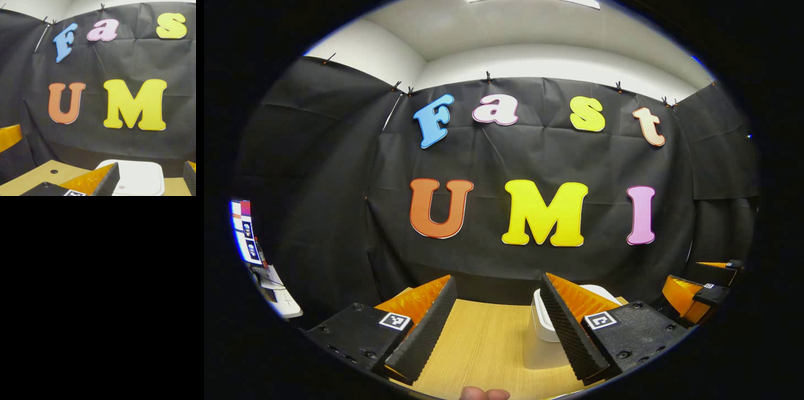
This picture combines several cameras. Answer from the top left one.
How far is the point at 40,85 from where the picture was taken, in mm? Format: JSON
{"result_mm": 1022}
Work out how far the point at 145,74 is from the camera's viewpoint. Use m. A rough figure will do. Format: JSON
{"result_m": 0.70}
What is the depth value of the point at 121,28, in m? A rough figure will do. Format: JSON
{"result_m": 0.83}
